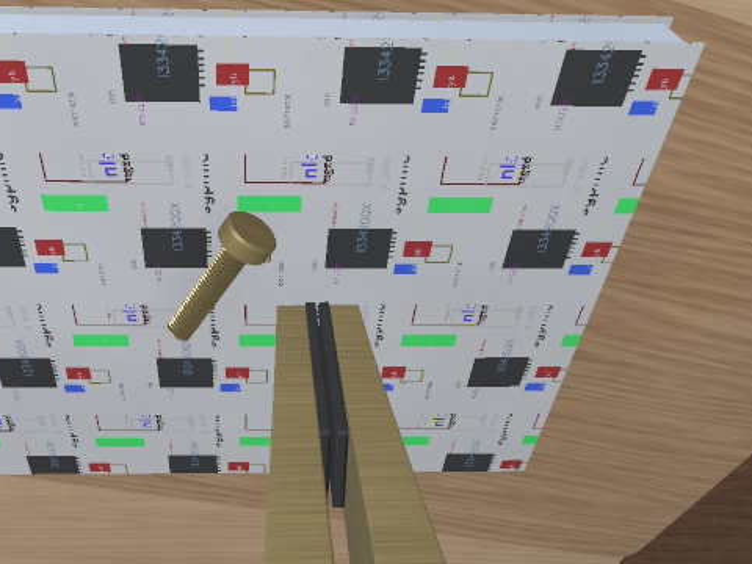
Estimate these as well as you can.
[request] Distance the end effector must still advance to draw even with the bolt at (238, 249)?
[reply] about 1.5 inches
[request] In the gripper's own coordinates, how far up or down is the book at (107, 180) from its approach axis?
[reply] up by 0.6 inches
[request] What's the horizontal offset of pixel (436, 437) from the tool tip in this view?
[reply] right by 2.0 inches
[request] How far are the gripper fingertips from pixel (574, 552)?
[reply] about 10.7 inches
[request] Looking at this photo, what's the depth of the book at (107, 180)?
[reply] about 7.3 inches
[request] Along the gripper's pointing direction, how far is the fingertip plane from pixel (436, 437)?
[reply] about 2.8 inches
